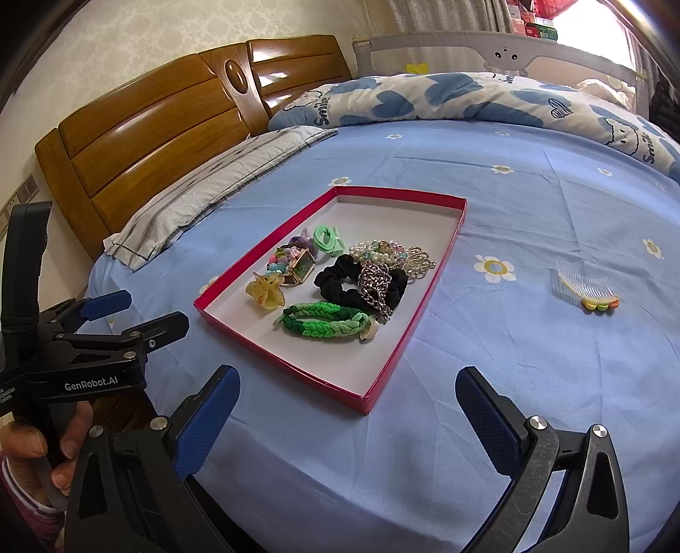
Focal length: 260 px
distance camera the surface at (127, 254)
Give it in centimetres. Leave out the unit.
45.7

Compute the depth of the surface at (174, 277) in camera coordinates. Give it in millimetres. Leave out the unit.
354

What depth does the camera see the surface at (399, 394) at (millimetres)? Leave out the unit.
170

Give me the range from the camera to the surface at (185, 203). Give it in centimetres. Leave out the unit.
50.3

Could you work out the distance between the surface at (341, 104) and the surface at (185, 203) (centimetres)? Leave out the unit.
66.5

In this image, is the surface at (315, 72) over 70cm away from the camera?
Yes

